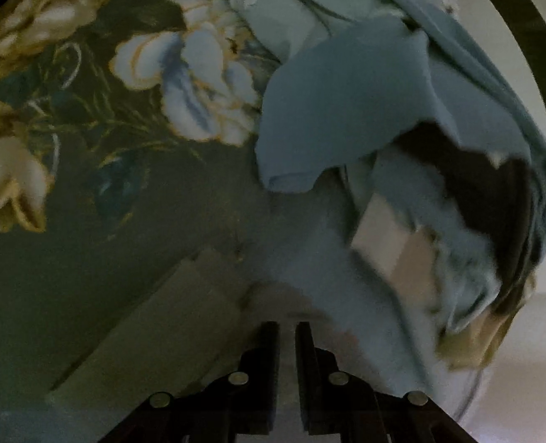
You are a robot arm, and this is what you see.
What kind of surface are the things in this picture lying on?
Dark fabric with a floral pattern
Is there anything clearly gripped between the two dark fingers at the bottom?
No, nothing is clearly held between the fingers.
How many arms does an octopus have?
Eight
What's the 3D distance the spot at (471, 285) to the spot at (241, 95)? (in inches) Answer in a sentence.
Between the spot at (471, 285) and the spot at (241, 95), the distance is 12.6 inches.
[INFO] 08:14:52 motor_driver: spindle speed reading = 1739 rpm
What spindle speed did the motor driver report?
1739 rpm
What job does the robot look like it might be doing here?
Possibly sorting or tidying cloth items
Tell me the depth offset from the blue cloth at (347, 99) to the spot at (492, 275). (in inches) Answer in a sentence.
Subtracting the depth of the blue cloth at (347, 99) from that of the spot at (492, 275) gives 1.6 inches.
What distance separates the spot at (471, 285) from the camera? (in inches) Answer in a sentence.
The spot at (471, 285) sits 9.1 inches from the camera.
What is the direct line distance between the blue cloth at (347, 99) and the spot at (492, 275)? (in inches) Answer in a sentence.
As the crow flies, the blue cloth at (347, 99) to the spot at (492, 275) is 9.6 inches.
